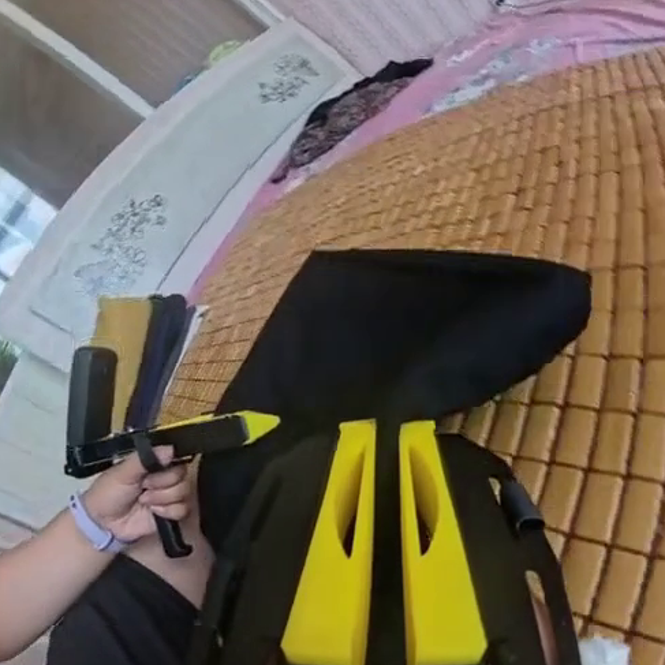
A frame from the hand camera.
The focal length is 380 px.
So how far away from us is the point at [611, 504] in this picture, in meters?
The camera is 0.161 m from the point at [611, 504].
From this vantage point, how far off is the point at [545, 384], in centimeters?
Somewhere near 24.2 cm.
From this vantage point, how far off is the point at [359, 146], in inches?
Estimated at 41.1 in.
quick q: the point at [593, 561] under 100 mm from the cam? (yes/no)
no
